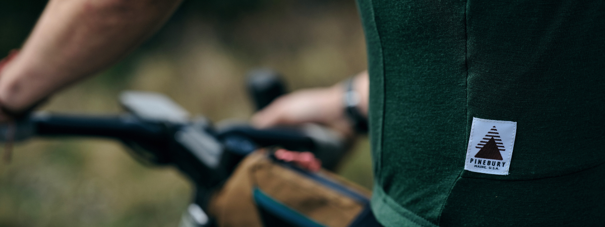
> How far is the white fabric label seen at 490,146 to the black wristwatch seen at 354,108? [centimetres]
Approx. 36.8 cm.
> If you stretched a string from the red strap detail seen at 299,159 straight to pixel 356,97, how long would it be? [centimetres]
Approx. 19.7 cm.
> Would you say the white fabric label seen at 490,146 or the black wristwatch seen at 354,108 is farther from the camera?
The black wristwatch.
> From this vantage point, how far off is the red strap detail seen at 299,159? [centimetres]
Approx. 65.7 cm.
> Need depth of pixel 418,178 from the camera. [centimetres]
Approx. 48.8 cm.
> Given pixel 261,165 and pixel 601,89, return the one farther from the camera.
Pixel 261,165.
> Give me the depth of pixel 356,97. [centimetres]
Approx. 82.5 cm.
> Taking depth into account, what's the distance between pixel 418,178 and pixel 601,89? [centimetres]
Approx. 15.0 cm.
